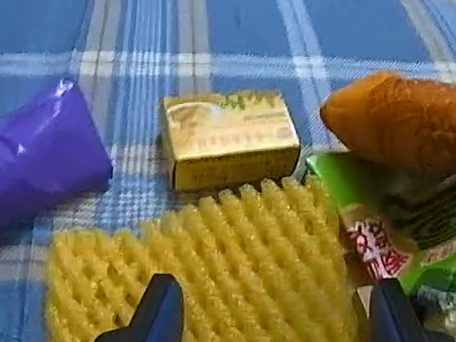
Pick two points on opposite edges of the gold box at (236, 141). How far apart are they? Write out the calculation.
Real size ≈ 4.2 cm
Endpoints: (163, 147), (298, 136)
Apparent size = √((298 - 163)² + (147 - 136)²) = 135 px
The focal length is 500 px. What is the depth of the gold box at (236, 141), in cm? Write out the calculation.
Depth = focal length × real size / apparent size = 500 × 4.2 / 135 = 15.6 cm
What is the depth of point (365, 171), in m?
0.155
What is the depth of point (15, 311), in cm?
12.3
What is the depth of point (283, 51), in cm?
20.8
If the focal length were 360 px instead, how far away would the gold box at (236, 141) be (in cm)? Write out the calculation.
Depth = focal length × real size / apparent size = 360 × 4.2 / 135 = 11.2 cm
